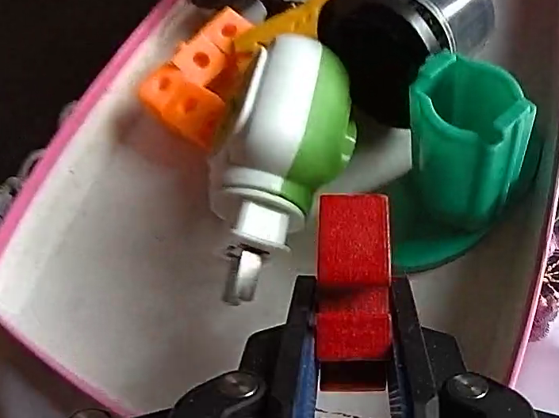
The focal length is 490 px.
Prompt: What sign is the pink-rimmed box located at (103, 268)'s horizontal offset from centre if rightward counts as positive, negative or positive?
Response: negative

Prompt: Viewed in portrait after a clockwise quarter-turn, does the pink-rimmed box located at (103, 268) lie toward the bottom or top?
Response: top

